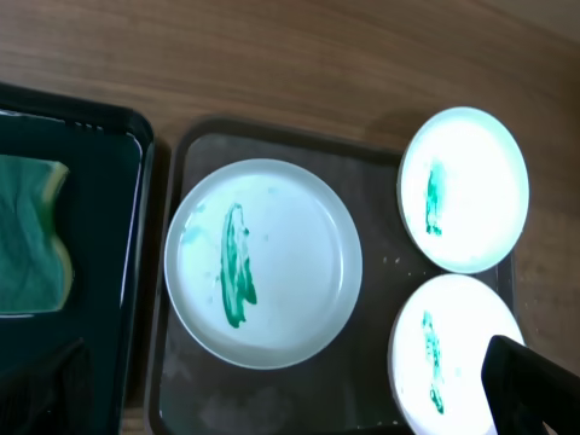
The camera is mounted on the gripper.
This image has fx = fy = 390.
Q1. Roughly how much farther back than the spot at (x=32, y=319) is the spot at (x=387, y=213) in cm? No need to be exact. Number only.
A1. 14

Q2. How far off is the spot at (x=369, y=143) from the spot at (x=271, y=132) in cm? No need to be exact. Number only.
A2. 12

Q3. Taking depth into account, what's the distance between the spot at (x=438, y=145) and the spot at (x=482, y=185) in cm? No need to be exact. Number only.
A3. 8

